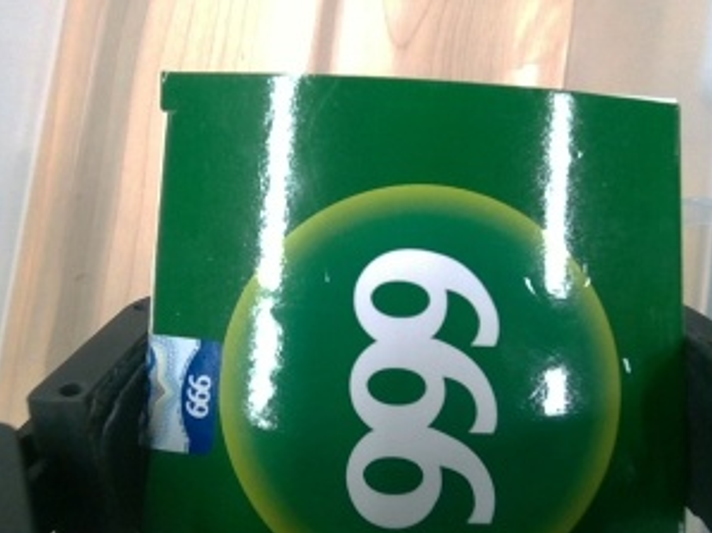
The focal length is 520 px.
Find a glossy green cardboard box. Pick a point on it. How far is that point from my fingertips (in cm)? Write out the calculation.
Where the fingertips would meet: pixel (388, 321), depth ≈ 11.4 cm
Glossy green cardboard box: pixel (416, 407), depth ≈ 7.1 cm
Ahead = object depth - fingertip depth = 7.1 - 11.4 = -4.3 cm
Right of the fingertips ≈ 0.0 cm
Down from the fingertips ≈ 0.9 cm
Distance = √(ahead² + right² + down²) = √((-4.3)² + 0.0² + 0.9²) = 4.4 cm
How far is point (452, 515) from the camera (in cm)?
7.0
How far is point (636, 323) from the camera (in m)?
0.072
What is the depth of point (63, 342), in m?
0.196
